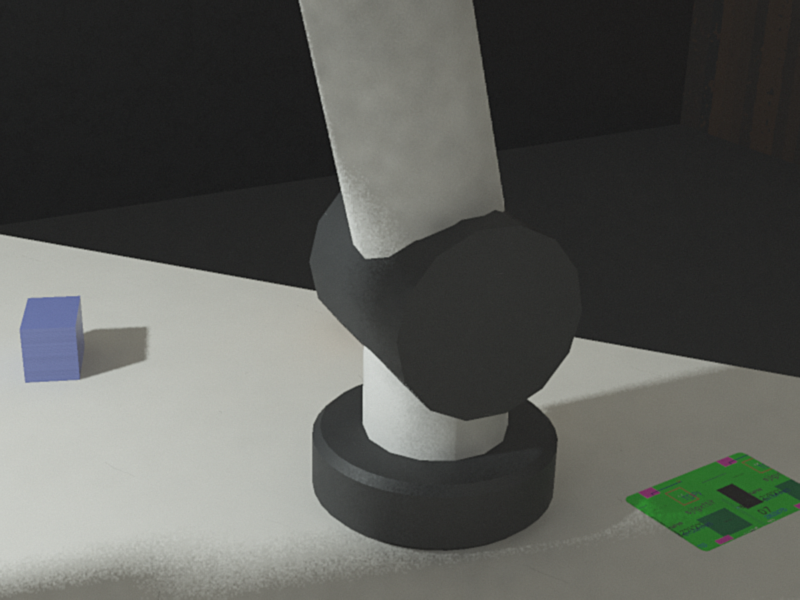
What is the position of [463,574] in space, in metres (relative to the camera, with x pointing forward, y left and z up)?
(0.555, -0.028, -0.122)

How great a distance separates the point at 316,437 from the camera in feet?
1.965

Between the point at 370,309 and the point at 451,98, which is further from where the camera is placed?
the point at 370,309

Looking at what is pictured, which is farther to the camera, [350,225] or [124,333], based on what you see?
[124,333]

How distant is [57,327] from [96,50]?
2593 millimetres

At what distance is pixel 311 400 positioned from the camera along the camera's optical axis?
70.3 cm

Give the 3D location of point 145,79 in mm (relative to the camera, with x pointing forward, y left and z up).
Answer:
(3243, 662, 573)

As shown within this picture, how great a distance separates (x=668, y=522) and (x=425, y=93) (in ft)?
0.796

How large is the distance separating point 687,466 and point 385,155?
25.1 centimetres

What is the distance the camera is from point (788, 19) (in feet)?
12.393

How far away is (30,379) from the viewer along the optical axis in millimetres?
715

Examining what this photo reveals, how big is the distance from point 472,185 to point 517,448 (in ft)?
0.446

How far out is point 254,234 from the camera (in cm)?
316.4

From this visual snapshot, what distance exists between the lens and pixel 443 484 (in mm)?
558

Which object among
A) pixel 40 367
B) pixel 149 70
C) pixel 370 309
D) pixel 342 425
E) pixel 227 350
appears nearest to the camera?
pixel 370 309

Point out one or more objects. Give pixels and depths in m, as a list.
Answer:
- block [52, 339]: 0.707 m

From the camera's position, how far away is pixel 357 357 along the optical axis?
75.6 cm

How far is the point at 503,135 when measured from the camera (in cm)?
390.0
